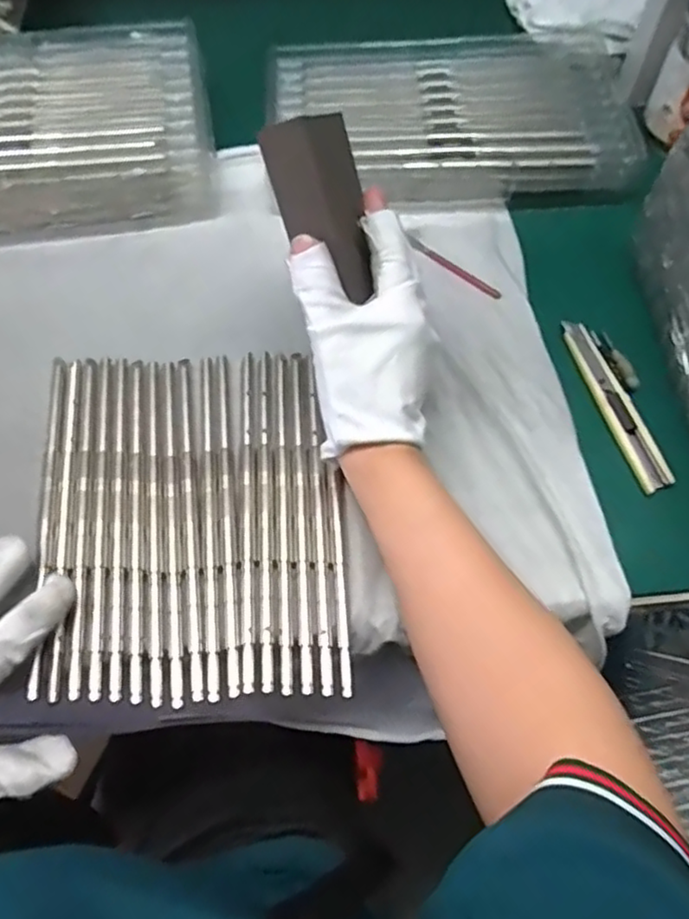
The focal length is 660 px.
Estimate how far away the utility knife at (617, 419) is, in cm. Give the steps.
Opposite edges: (570, 322), (661, 490)
Actual size across the line of sight ~ 12.1 cm
Size in pixels = sqrt((661 - 570)**2 + (490 - 322)**2) = 191 px
Distance = focal length * actual size / size in pixels = 660 * 12.1 / 191 = 41.8 cm
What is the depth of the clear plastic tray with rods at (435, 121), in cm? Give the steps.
Opposite edges: (266, 122), (626, 105)
Actual size across the line of sight ~ 29.1 cm
Size in pixels = sqrt((626 - 266)**2 + (122 - 105)**2) = 360 px
Distance = focal length * actual size / size in pixels = 660 * 29.1 / 360 = 53.4 cm
